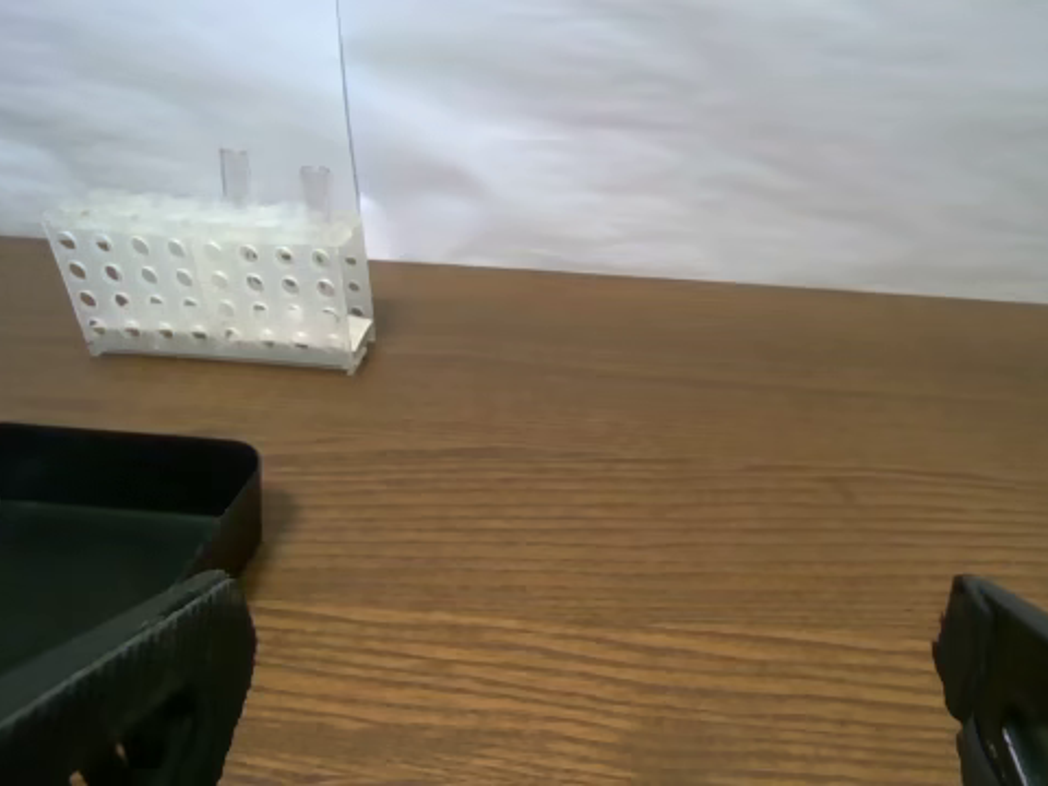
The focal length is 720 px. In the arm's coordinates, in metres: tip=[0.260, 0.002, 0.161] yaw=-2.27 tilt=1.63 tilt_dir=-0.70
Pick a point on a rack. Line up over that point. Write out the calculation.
Rack: pixel (210, 284)
Spot straight below the gripper: below the image
Offset right in the image ≈ -0.253 m
Offset up in the image ≈ 0.328 m
Image right, in the arm's axes = (cos(yaw), sin(yaw)) = (cos(-2.27), sin(-2.27)) = (-0.644, -0.765)
Image up, in the arm's axes = (-sin(yaw), cos(yaw)) = (0.765, -0.644)
Move = offset right · image right + offset up · image up = -0.253 · (-0.644, -0.765) + 0.328 · (0.765, -0.644) = (0.414, -0.018) m
Target = tip + move = (0.260, 0.002) + (0.414, -0.018) = (0.674, -0.016) m
Length of the move = √(0.414² + (-0.018)²) = 0.414 m
Lined up before the move (within 0.02 m)? 0.414 ≥ 0.02, so no
